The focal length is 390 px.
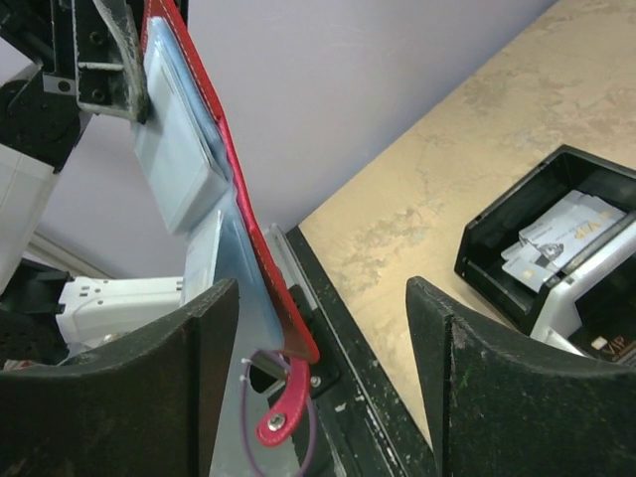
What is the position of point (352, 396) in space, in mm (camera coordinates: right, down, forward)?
(34, 189, 483)

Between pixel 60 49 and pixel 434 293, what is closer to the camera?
pixel 434 293

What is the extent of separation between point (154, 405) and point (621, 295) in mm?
426

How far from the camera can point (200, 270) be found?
173mm

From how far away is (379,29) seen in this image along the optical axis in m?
0.673

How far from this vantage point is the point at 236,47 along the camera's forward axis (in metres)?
0.615

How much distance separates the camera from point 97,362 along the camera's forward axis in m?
0.070

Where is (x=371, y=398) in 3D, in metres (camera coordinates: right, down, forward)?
(0.056, 0.187, 0.469)

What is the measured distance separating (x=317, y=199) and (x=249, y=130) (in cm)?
19.9

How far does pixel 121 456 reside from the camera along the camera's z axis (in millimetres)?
69

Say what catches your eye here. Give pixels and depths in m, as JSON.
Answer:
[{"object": "black plastic bin", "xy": [489, 279], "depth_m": 0.419}]

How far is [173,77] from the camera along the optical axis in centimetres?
14.8

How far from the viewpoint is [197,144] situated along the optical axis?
0.480 ft

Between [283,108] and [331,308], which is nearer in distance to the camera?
[331,308]

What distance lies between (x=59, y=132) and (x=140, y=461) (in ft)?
1.029

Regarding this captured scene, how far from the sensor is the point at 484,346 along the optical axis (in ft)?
0.268

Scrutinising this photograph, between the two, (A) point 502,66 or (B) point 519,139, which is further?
(A) point 502,66

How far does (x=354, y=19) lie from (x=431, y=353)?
2.220 ft
